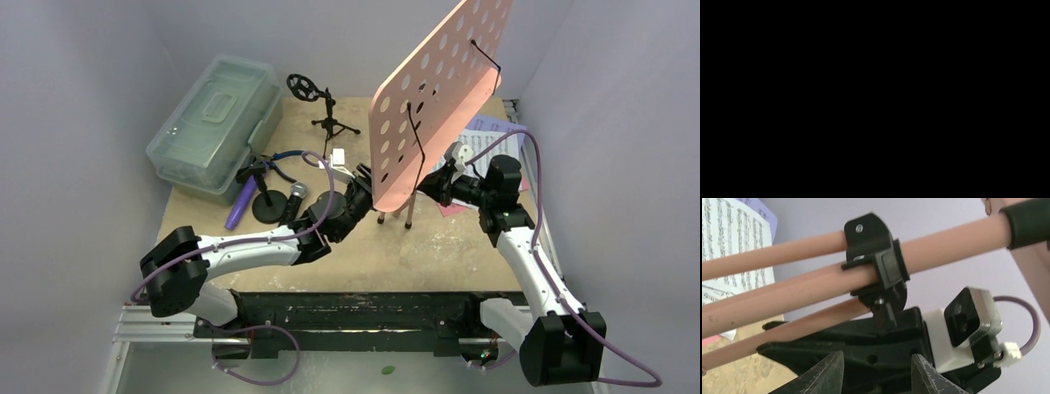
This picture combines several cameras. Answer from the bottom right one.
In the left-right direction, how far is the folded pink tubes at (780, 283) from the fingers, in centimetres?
5.1cm to the left, roughly.
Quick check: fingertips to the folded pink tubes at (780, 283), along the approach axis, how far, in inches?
1.0in or so.
